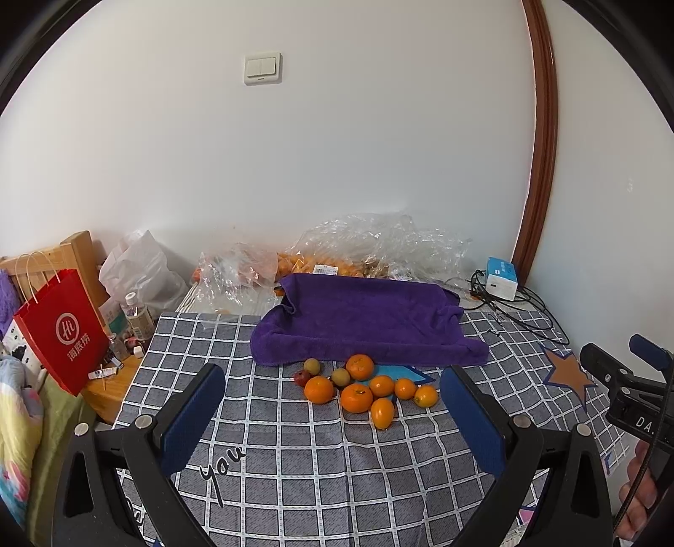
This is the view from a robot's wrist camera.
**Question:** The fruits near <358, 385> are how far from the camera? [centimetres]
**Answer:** Approximately 32.4cm.

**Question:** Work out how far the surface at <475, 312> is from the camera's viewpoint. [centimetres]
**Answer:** Approximately 53.0cm.

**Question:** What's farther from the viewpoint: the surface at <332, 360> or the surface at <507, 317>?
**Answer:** The surface at <507, 317>.

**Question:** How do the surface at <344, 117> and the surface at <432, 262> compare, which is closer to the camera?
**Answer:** The surface at <344, 117>.

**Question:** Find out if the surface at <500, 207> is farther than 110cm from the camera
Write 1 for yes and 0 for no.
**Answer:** 0

